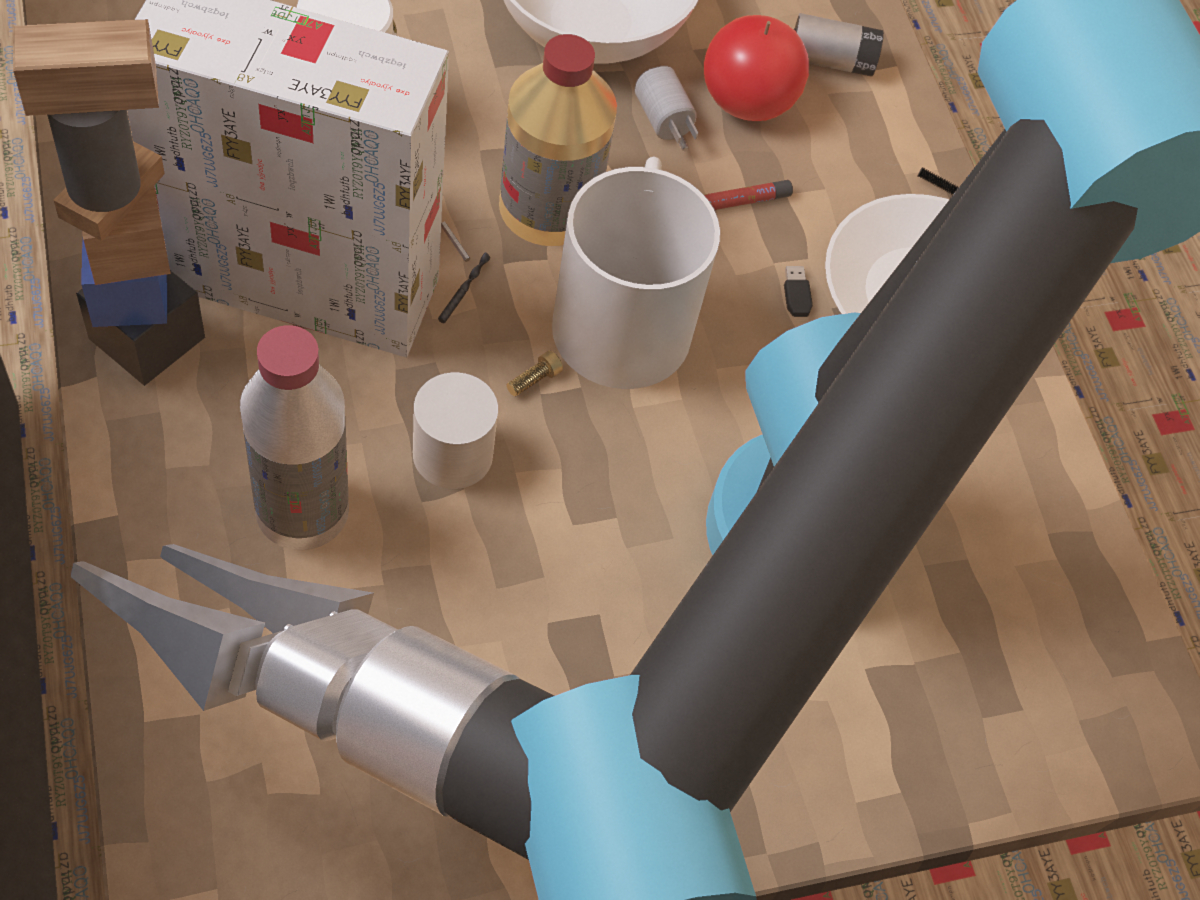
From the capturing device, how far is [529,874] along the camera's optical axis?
0.863 metres

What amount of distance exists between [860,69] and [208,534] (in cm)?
56.5

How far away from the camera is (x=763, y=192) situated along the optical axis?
1.103 m

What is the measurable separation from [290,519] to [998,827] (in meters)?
0.426

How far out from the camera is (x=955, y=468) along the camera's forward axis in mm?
665

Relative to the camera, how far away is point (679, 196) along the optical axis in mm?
985

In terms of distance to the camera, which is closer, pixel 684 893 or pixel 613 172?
pixel 684 893

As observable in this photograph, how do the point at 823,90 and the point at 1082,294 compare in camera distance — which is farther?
the point at 823,90

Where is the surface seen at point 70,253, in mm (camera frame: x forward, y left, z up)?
(1029, 331, 123)

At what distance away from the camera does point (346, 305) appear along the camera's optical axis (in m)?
0.986

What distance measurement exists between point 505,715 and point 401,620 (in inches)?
10.10

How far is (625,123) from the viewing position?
1134 millimetres

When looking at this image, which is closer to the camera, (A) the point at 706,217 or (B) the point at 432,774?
(B) the point at 432,774

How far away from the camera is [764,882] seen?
2.872 ft

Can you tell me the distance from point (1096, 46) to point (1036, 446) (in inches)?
16.55

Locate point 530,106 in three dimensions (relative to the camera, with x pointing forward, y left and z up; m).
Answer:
(0.986, 0.042, 0.206)

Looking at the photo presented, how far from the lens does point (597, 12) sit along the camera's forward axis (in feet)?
3.868
